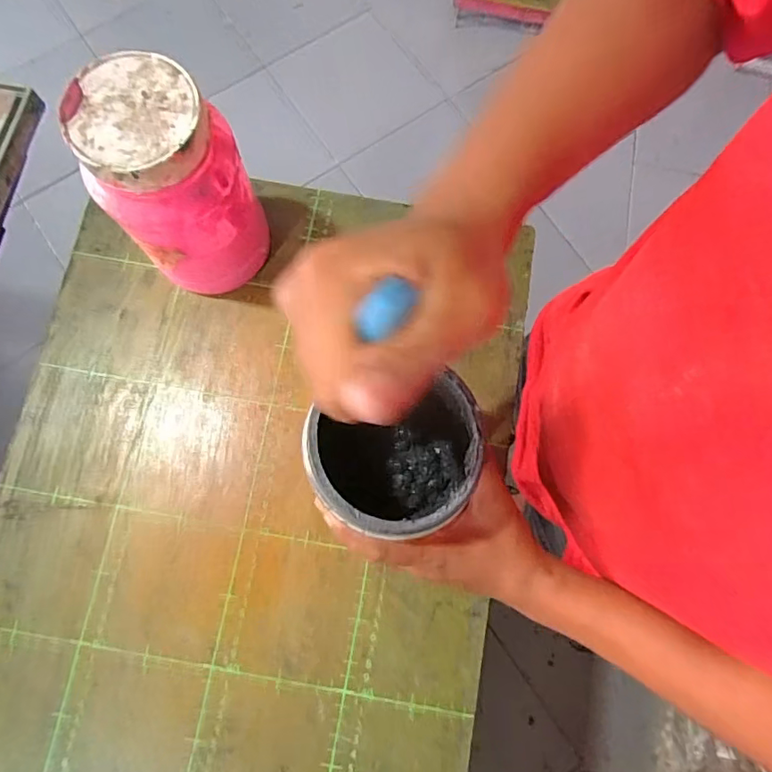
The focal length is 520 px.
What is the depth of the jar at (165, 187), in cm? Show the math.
Opposite edges: (83, 68), (255, 276)
Physical span ≈ 19.2 cm
Span in the image = sqrt((255 - 83)^2 + (276 - 68)^2) = 270 px
Distance = focal length * physical span / span in the image = 520 * 19.2 / 270 = 37.0 cm
